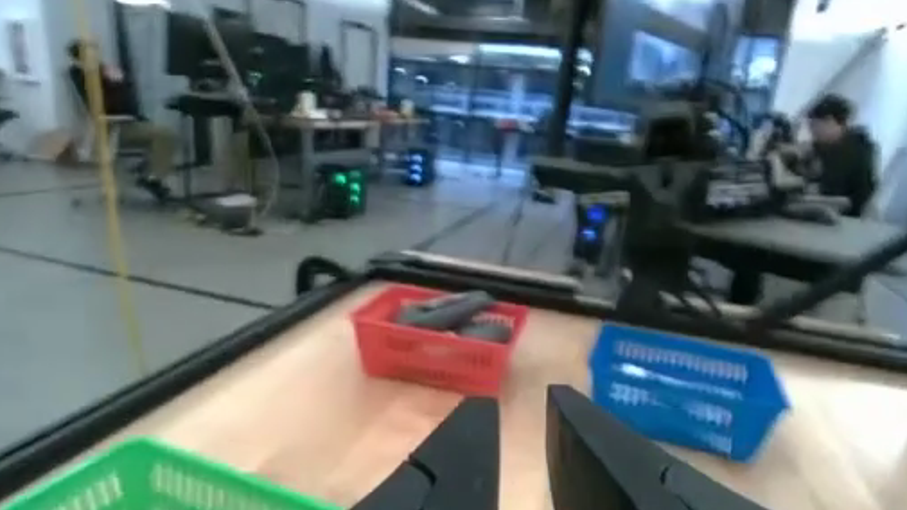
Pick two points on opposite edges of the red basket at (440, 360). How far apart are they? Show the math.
Actual size ≈ 14.2 cm
Edge pixels: (354, 324), (510, 353)
Size in pixels = √((510 - 354)² + (353 - 324)²) = 159 px
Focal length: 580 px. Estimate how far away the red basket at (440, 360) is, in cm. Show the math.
Distance from the camera = focal length · actual size / size in pixels = 580 · 14.2 / 159 = 51.8 cm
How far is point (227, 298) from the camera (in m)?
3.085
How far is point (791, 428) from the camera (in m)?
0.520
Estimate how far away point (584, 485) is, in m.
0.081
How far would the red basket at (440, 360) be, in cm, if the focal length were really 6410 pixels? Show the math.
Distance from the camera = focal length · actual size / size in pixels = 6410 · 14.2 / 159 = 572.5 cm
